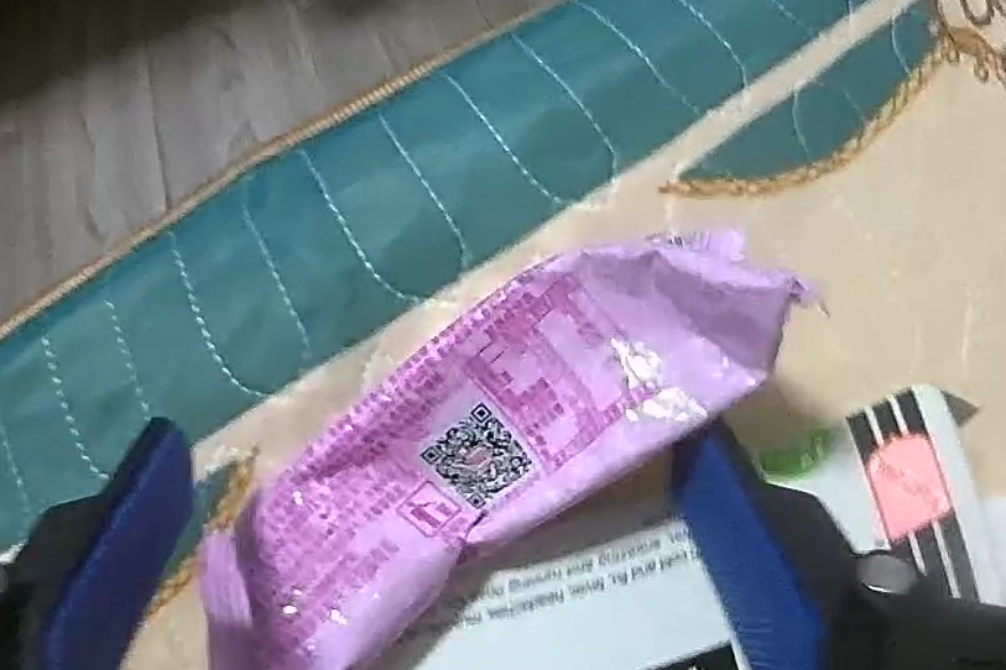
> The pink wrapper — depth in inches? Don't use digits.
Four inches
> I'm wondering whether the pink wrapper is less wide than 0.8 inches.
No
